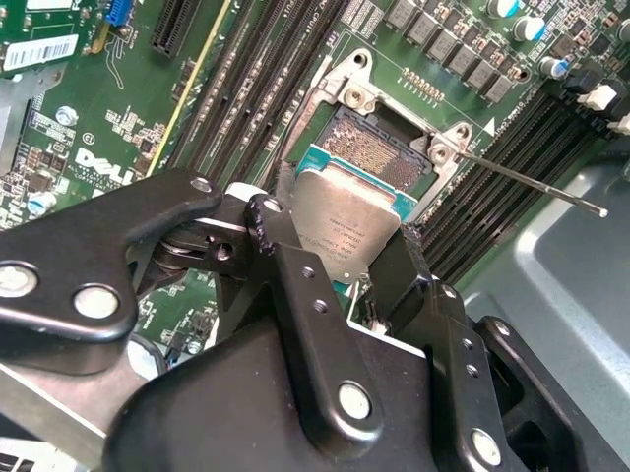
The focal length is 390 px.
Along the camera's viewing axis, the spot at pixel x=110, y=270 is 6.6 cm out.
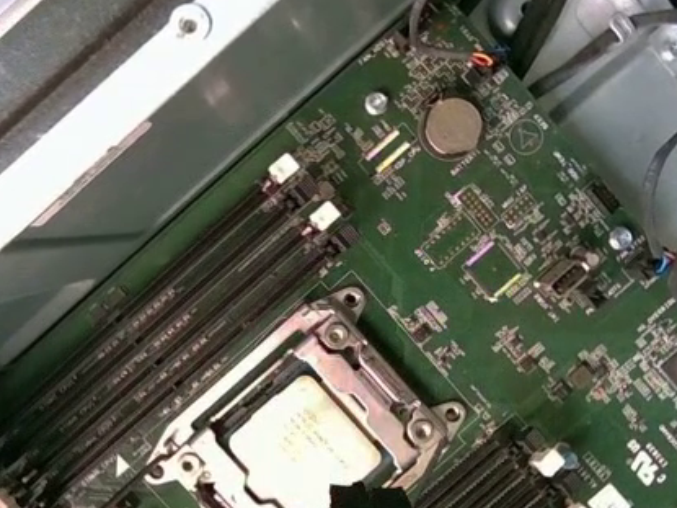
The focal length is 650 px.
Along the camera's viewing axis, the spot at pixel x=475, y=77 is 22.9 cm out.
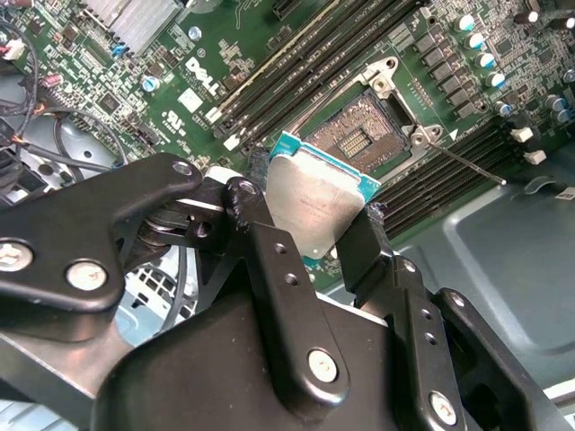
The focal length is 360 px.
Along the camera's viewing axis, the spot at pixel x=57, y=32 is 22.5 cm out.
